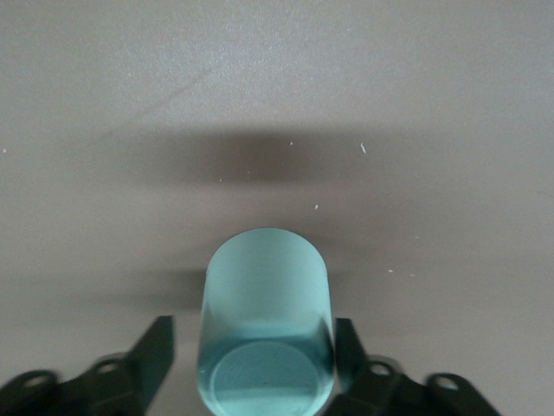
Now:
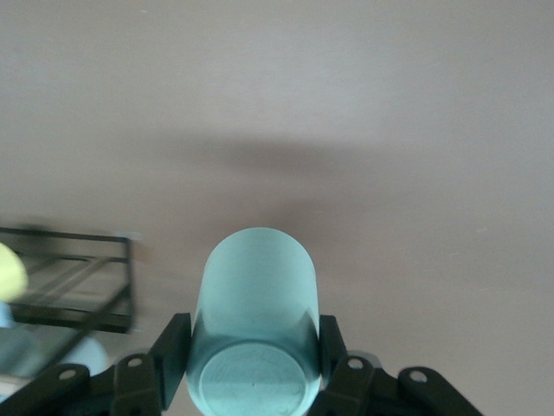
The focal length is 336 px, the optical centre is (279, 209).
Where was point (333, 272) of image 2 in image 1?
[76, 276]
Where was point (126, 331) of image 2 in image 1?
out of view
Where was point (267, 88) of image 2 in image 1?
out of view
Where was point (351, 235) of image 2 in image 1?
[86, 195]
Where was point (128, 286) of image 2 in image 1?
out of view
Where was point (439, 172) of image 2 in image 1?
[233, 26]
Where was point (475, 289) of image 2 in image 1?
[368, 277]
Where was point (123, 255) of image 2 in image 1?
out of view
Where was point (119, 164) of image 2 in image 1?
out of view
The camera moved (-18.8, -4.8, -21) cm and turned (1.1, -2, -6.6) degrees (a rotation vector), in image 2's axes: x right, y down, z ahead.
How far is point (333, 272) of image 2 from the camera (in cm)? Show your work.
In image 1: (76, 276)
Lens distortion: small
Without the rotation = (76, 276) rotated by (-1.1, 2, 6.6) degrees = (84, 259)
Shift in x = 84 - 333 = -249 px
Pixels from centre = 84 - 279 = -195 px
Depth = (focal length * move right - pixels from centre * move ahead) / shift = (336 * (-18.8) - (-195) * (-21)) / (-249) = (-6316.8 - 4095) / (-249) = -10411.8 / (-249) = 41.8 cm
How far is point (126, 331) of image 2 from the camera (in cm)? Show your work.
In image 1: out of view, so can't triangulate
Depth ~ 44.2 cm
